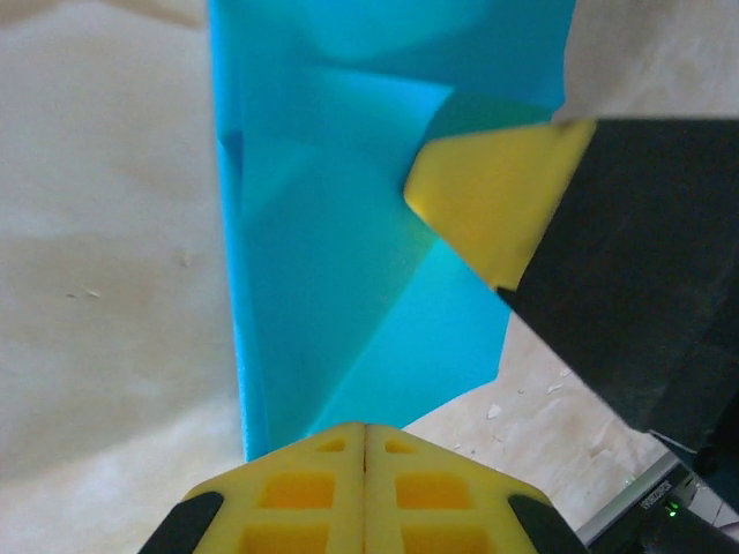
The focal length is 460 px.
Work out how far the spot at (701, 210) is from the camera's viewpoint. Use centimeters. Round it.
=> 7cm
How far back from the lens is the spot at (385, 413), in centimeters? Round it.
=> 14cm
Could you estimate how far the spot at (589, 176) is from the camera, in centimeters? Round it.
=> 8cm
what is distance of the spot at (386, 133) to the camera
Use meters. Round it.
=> 0.10m
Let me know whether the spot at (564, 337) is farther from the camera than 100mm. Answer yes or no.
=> no
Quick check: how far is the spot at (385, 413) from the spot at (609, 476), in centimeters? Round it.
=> 23cm
